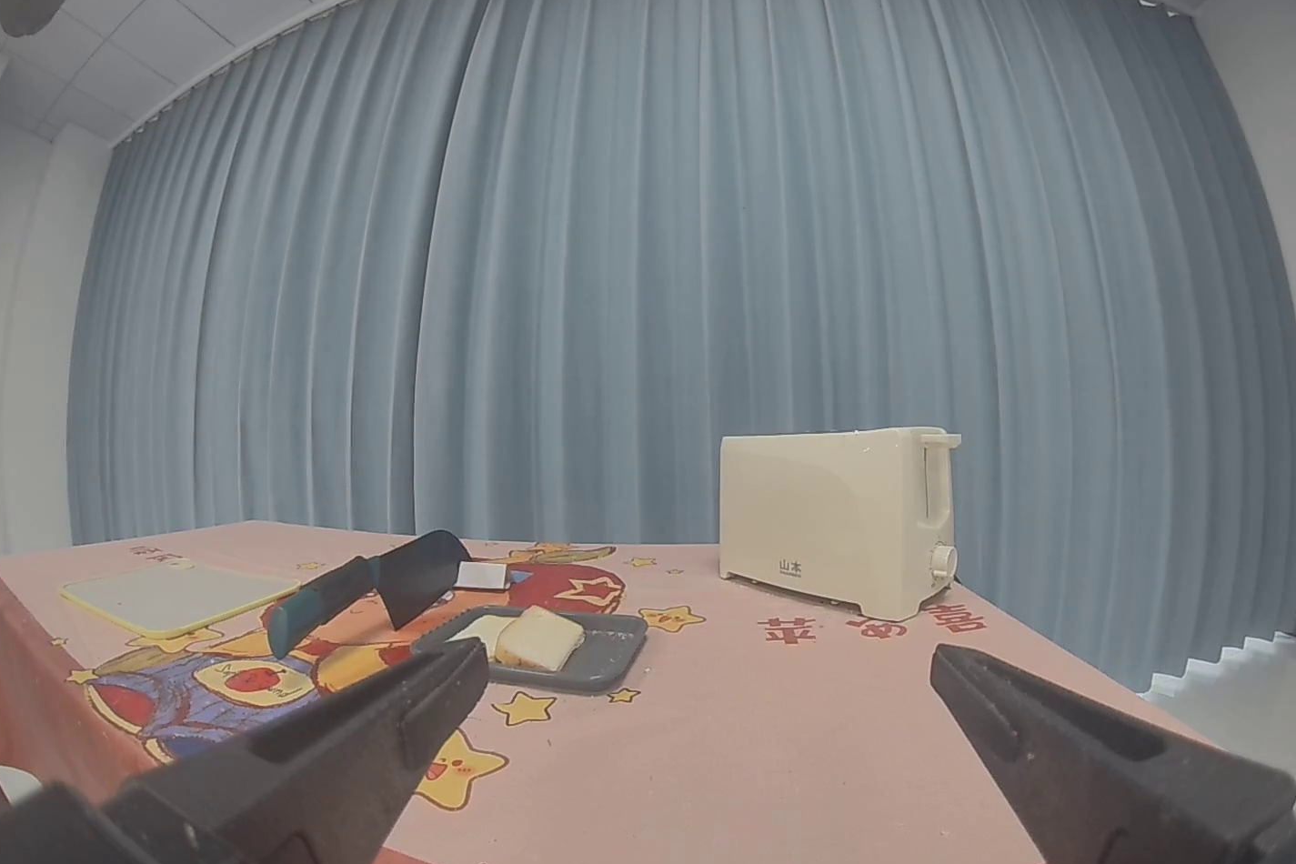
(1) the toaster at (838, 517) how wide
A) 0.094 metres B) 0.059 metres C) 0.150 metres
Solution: C)
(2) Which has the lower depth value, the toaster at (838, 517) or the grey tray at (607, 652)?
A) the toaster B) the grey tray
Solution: B)
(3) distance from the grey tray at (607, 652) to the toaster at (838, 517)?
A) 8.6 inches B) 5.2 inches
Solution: A)
